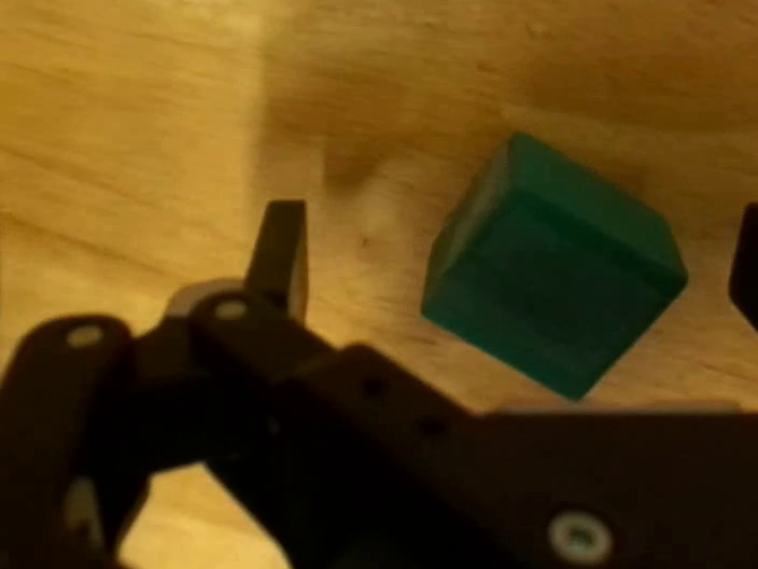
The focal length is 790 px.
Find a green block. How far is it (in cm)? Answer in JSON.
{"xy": [553, 264], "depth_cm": 15.1}
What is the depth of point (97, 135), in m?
0.199
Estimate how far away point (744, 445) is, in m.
0.090
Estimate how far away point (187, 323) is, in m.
0.112
